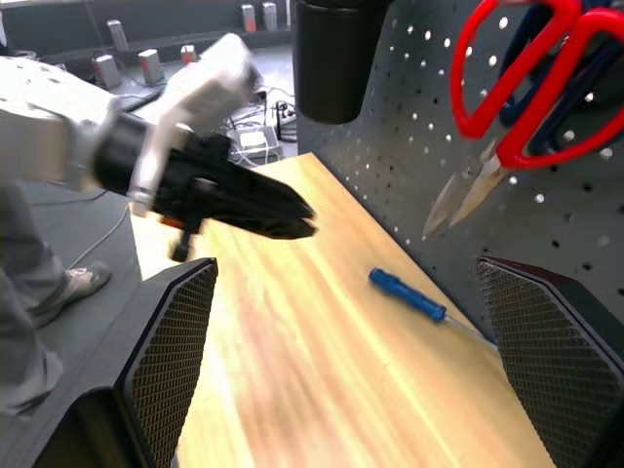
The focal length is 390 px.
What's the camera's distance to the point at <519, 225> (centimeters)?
about 30.3 centimeters

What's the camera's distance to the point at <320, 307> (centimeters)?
about 38.5 centimeters

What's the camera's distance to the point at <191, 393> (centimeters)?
about 8.2 centimeters

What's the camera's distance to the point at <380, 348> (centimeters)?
about 34.9 centimeters

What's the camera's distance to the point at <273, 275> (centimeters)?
about 41.8 centimeters

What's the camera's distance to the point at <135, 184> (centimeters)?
about 23.3 centimeters

